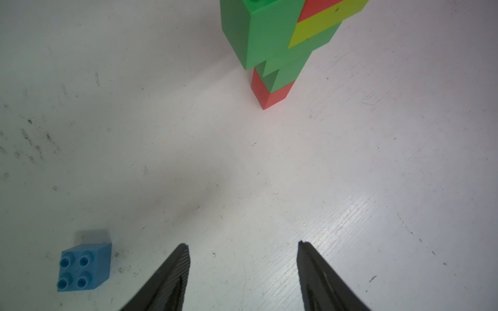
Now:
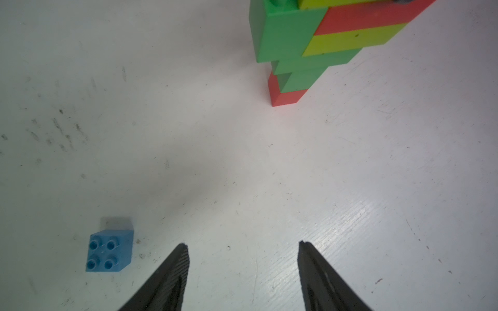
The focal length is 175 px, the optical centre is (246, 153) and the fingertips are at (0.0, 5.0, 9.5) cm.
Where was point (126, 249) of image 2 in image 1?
[103, 264]
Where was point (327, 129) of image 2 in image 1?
[312, 125]
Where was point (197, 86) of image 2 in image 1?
[175, 88]
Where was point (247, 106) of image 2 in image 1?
[229, 107]
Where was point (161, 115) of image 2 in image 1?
[138, 120]
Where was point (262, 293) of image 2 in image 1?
[251, 301]
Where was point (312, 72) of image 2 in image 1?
[297, 62]
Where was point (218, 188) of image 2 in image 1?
[201, 192]
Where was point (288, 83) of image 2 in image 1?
[276, 81]
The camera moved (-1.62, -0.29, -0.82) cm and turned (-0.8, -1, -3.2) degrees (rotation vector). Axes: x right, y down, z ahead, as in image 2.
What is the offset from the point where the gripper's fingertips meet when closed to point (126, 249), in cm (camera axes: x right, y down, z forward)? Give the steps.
Same point in image 1: (103, 264)
Lens distortion: small
Corrected for the turn = (103, 264) rotated by (0.8, 1, 3.2) degrees = (103, 251)
Shift in x = 103 - 126 = -23 px
Pixels from centre = 103 - 246 = -143 px
Depth = (focal length * move right - pixels from centre * move ahead) / shift = (175 * (-1.62) - (-143) * (-0.82)) / (-23) = (-283.5 - 117.26) / (-23) = -400.76 / (-23) = 17.4 cm
Right of the camera ~ -11.9 cm
Down from the camera ~ 9.0 cm
Offset = (right, down, depth) - fingertips = (-11.9, 9.0, 17.4) - (0.0, 5.0, 9.5) = (-11.9, 4.0, 7.9) cm
Between the fingers? no
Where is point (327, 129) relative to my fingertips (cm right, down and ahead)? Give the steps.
Same point in image 1: (312, 125)
Lens distortion: small
Corrected for the turn = (312, 125) rotated by (0.8, 1, 3.2) degrees = (317, 126)
Shift in x = 317 - 327 = -10 px
Pixels from centre = 317 - 246 = 71 px
Depth = (focal length * move right - pixels from centre * move ahead) / shift = (175 * (-1.62) - 71 * (-0.82)) / (-10) = (-283.5 - (-58.22)) / (-10) = -225.28 / (-10) = 22.5 cm
Right of the camera ~ 10.6 cm
Down from the camera ~ -2.8 cm
Offset = (right, down, depth) - fingertips = (10.6, -2.8, 22.5) - (0.0, 5.0, 9.5) = (10.6, -7.8, 13.0) cm
Between the fingers? no
